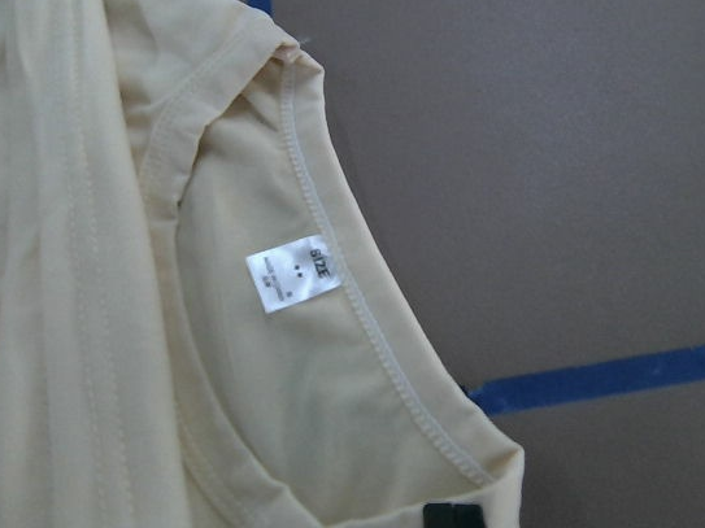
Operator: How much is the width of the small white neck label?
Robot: Just about 2.6 centimeters.
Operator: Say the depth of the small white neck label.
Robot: Roughly 19.6 centimeters from the viewpoint.
